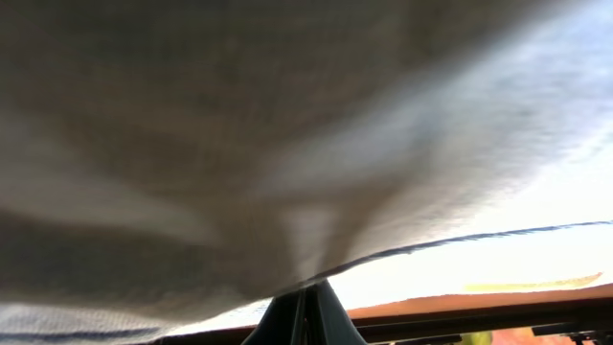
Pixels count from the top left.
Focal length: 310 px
Of the two, point column 318, row 280 and point column 325, row 331, which is closest to the camera?
Point column 325, row 331
Camera-to-point column 266, row 314 range? Give it in millimetres.
~65mm
Range to point column 291, row 310? Give it in millimetres.
~66mm
What is the distance between the camera and point column 318, row 317? Give it in millimetres.
~64mm
How far does point column 318, row 280 sit from point column 318, row 317? Give it in millimetres.
~18mm
how far apart point column 325, row 331 and point column 291, row 310
Give it in millimetres.
~10mm
